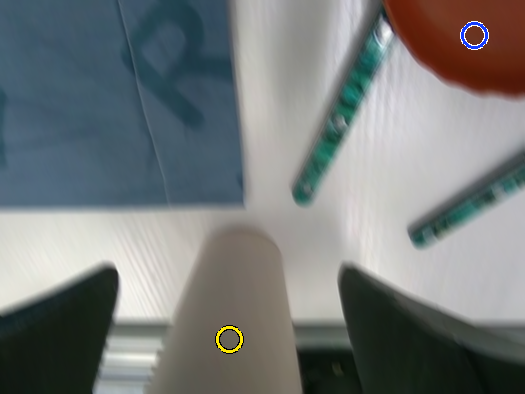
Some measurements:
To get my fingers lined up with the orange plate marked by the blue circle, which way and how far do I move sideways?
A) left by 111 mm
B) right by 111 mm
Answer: B
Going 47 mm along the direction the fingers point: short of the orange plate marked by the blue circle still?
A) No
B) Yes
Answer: B
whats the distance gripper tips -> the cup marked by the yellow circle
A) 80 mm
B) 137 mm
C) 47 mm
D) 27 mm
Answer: C
